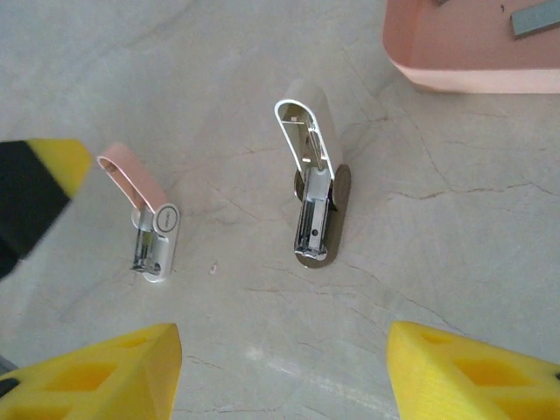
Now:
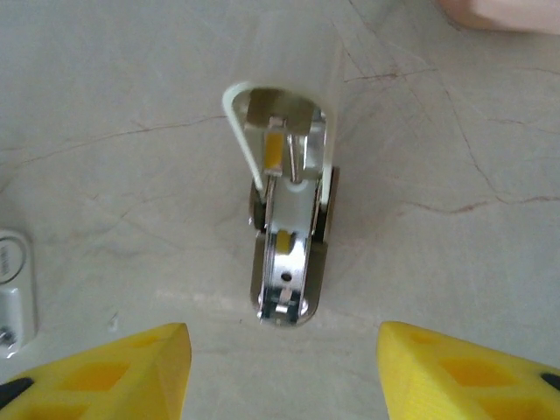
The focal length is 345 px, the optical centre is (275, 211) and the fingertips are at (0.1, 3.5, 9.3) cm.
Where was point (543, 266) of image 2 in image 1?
[485, 236]
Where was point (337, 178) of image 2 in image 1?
[347, 172]
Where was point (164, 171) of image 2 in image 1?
[257, 174]
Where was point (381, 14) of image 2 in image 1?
[379, 88]
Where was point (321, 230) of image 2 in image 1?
[331, 197]
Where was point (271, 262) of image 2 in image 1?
[305, 220]
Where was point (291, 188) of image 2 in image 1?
[318, 173]
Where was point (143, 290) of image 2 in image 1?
[234, 246]
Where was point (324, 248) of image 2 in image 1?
[339, 216]
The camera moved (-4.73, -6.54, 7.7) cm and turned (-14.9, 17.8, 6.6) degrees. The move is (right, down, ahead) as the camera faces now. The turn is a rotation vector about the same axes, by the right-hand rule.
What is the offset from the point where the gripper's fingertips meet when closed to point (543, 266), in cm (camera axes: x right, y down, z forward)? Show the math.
Same point in image 1: (485, 236)
Lens distortion: small
With the camera's turn undone = (485, 236) rotated by (14.9, -17.8, -6.6) degrees = (357, 131)
Parallax in x = 357 - 543 = -186 px
Pixels from centre = 357 - 275 = 82 px
Depth = (focal length · move right - pixels from centre · move ahead) / parallax = (345 · (-4.73) - 82 · 7.7) / (-186) = (-1631.85 - 631.4) / (-186) = -2263.25 / (-186) = 12.2 cm
Right of the camera = (x - centre x) · depth / focal length = (543 - 275) · 12.2 / 345 = 9.5 cm
Down from the camera = (y - centre y) · depth / focal length = (266 - 211) · 12.2 / 345 = 1.9 cm
From the fingertips = (right, down, depth) - fingertips = (9.5, 1.9, 12.2) - (0.1, 3.5, 9.3) = (9.4, -1.6, 2.9) cm
Would closing now pinch that exact spot? no
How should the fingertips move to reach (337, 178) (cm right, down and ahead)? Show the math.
Same point in image 1: (347, 172)
Lens distortion: small
With the camera's turn undone = (347, 172) rotated by (14.9, -17.8, -6.6) degrees = (229, 75)
Parallax in x = 229 - 337 = -108 px
Pixels from centre = 229 - 275 = -46 px
Depth = (focal length · move right - pixels from centre · move ahead) / parallax = (345 · (-4.73) - (-46) · 7.7) / (-108) = (-1631.85 - (-354.2)) / (-108) = -1277.65 / (-108) = 11.8 cm
Right of the camera = (x - centre x) · depth / focal length = (337 - 275) · 11.8 / 345 = 2.1 cm
Down from the camera = (y - centre y) · depth / focal length = (178 - 211) · 11.8 / 345 = -1.1 cm
From the fingertips = (right, down, depth) - fingertips = (2.1, -1.1, 11.8) - (0.1, 3.5, 9.3) = (2.0, -4.6, 2.5) cm
Would closing now pinch that exact spot? no
